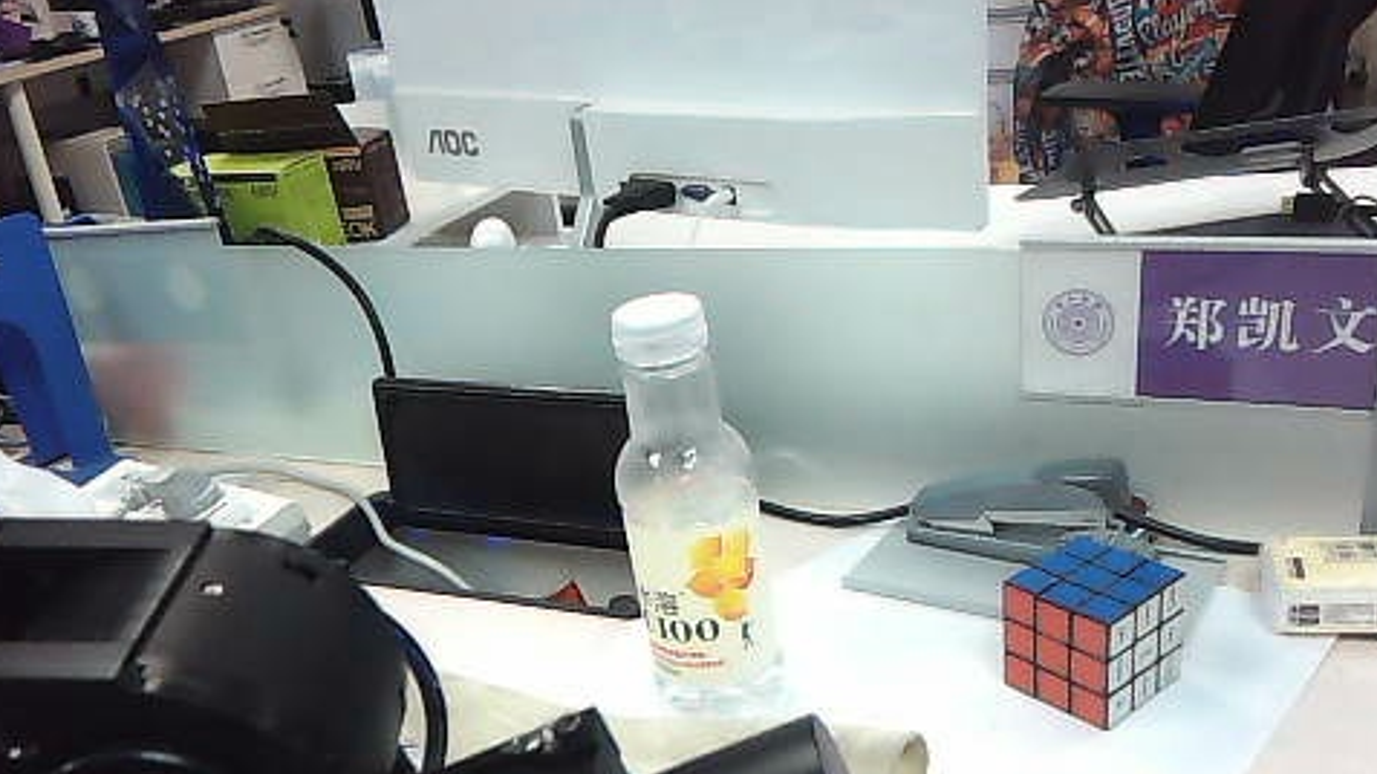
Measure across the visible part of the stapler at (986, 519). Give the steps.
True size: about 12.5 cm
Opposite edges: (906, 530), (1129, 500)
Size in the image = sqrt((1129 - 906)^2 + (530 - 500)^2) = 225 px
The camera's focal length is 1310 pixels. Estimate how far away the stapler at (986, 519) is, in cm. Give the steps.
Distance from the camera = focal length * true size / size in the image = 1310 * 12.5 / 225 = 72.8 cm
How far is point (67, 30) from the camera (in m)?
4.00
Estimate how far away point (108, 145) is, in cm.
383.9
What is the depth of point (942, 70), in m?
0.81
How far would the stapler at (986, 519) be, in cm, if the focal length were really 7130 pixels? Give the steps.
Distance from the camera = focal length * true size / size in the image = 7130 * 12.5 / 225 = 396.1 cm
